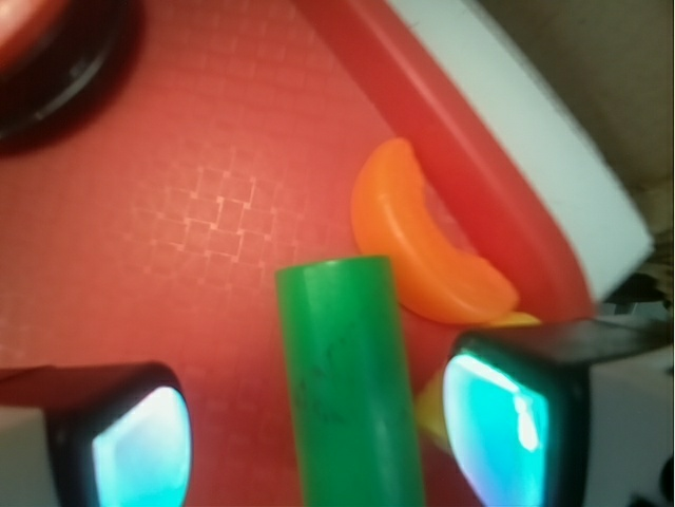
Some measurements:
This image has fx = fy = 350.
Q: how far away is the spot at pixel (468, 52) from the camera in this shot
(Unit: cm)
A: about 12.0 centimeters
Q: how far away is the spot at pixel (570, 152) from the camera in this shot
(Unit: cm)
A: about 11.7 centimeters
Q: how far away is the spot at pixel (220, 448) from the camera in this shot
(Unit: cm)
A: about 9.5 centimeters
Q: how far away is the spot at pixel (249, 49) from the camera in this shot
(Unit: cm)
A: about 11.2 centimeters
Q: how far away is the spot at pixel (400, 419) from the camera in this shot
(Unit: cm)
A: about 7.2 centimeters
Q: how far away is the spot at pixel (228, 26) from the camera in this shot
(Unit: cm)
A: about 11.2 centimeters
